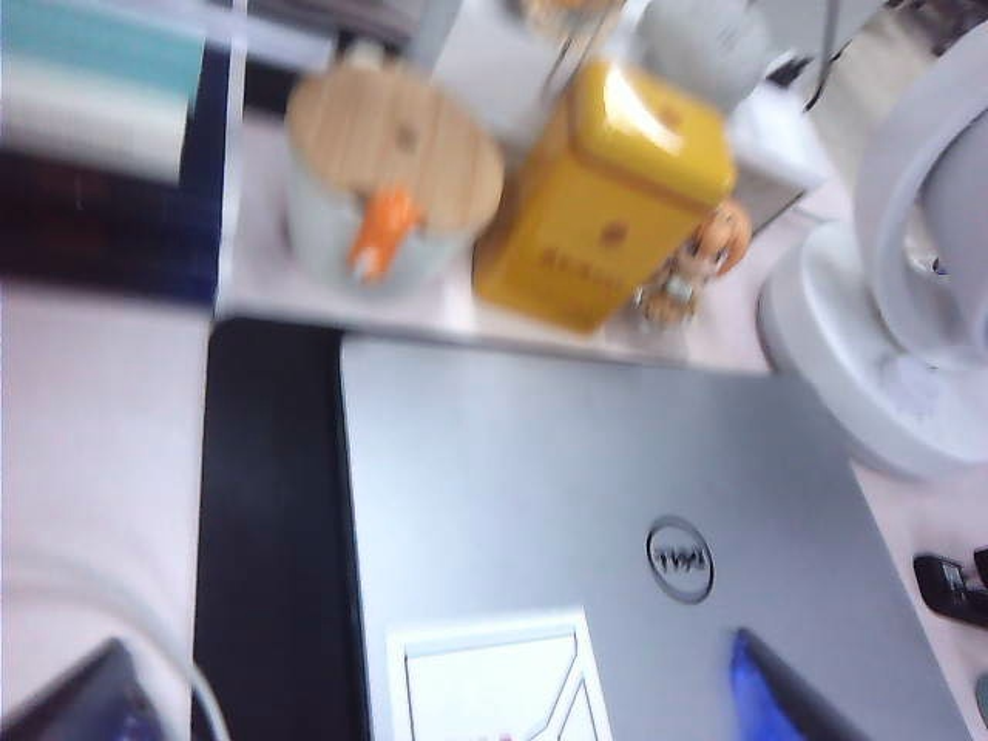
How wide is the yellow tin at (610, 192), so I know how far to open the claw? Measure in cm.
It measures about 9.4 cm.

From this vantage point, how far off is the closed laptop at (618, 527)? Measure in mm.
Its depth is about 349 mm.

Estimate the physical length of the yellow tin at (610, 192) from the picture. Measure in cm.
Somewhere around 14.6 cm.

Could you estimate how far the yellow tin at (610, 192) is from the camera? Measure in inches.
I'd say 13.6 in.

